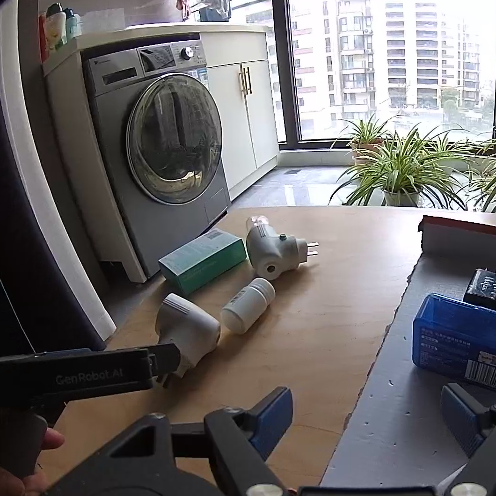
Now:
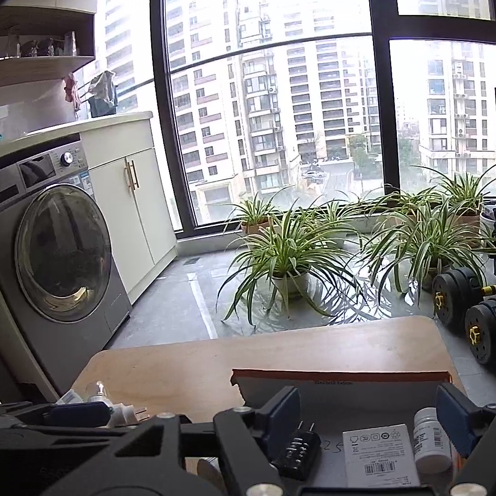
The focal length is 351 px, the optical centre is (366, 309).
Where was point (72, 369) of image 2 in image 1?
[164, 251]
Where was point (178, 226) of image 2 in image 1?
[282, 138]
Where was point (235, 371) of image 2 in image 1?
[425, 217]
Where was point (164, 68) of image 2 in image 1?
out of view
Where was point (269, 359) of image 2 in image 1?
hidden
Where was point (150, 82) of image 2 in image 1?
[267, 0]
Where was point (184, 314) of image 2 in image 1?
hidden
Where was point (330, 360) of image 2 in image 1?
hidden
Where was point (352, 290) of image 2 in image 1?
hidden
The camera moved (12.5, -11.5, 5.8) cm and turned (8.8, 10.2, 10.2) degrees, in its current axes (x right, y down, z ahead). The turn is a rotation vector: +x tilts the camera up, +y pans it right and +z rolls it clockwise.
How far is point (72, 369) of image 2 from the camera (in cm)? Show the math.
In image 1: (164, 251)
Lens distortion: too large to triangulate
Estimated depth ≈ 90.5 cm
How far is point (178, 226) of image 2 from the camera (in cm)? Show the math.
In image 1: (282, 138)
Lens distortion: too large to triangulate
Estimated depth ≈ 183.9 cm
